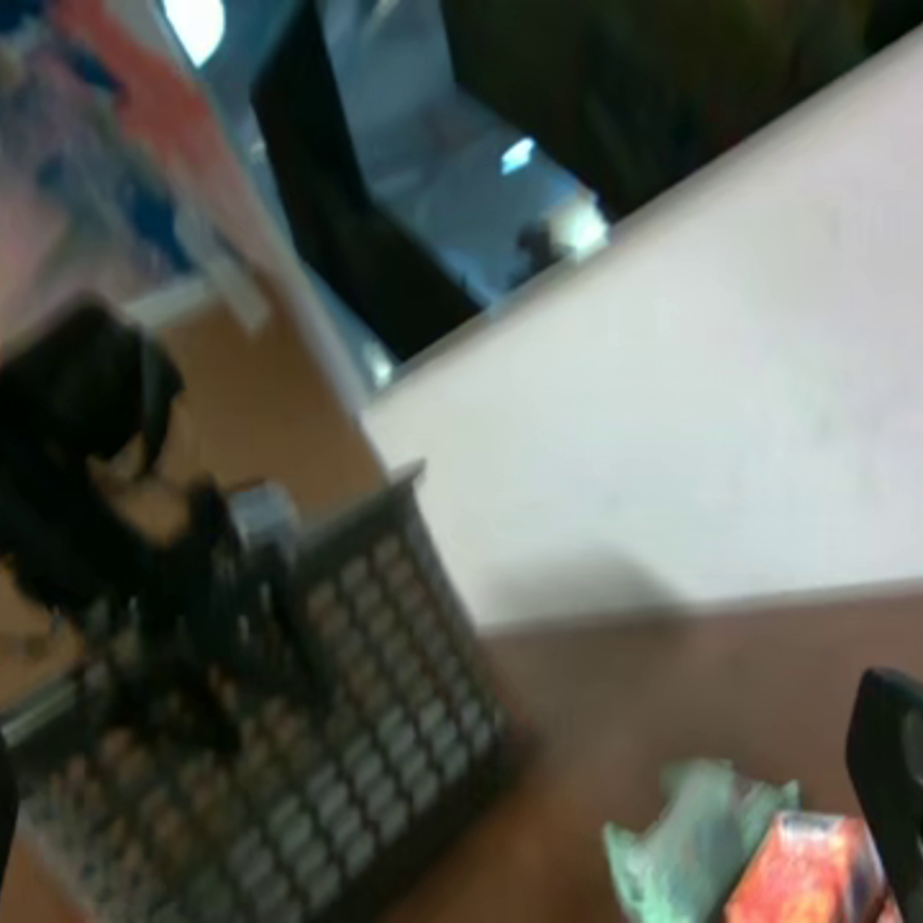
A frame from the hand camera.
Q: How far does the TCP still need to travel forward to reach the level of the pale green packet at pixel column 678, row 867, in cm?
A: 24.9 centimetres
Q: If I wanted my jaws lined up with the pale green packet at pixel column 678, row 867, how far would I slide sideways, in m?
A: right: 0.148 metres
